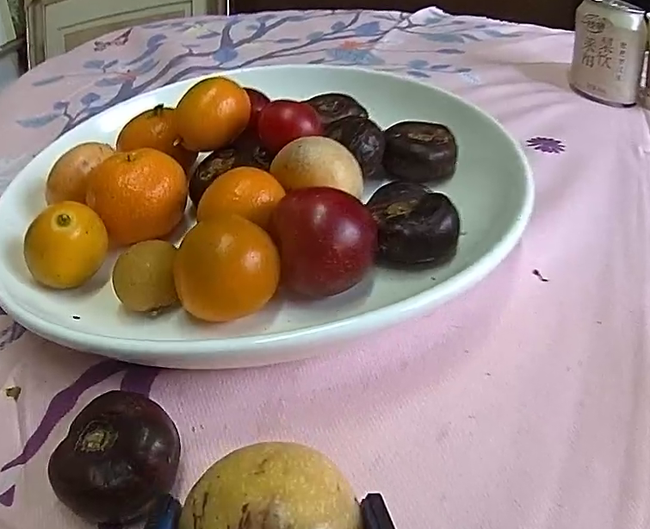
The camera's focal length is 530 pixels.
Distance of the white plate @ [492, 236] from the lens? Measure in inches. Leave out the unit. 7.5
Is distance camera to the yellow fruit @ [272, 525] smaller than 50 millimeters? No.
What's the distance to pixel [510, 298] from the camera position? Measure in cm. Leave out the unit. 20.7
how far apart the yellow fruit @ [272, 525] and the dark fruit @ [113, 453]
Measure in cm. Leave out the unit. 6.7
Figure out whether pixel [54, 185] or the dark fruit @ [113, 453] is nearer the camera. dark fruit @ [113, 453]
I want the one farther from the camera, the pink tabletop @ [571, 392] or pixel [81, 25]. pixel [81, 25]
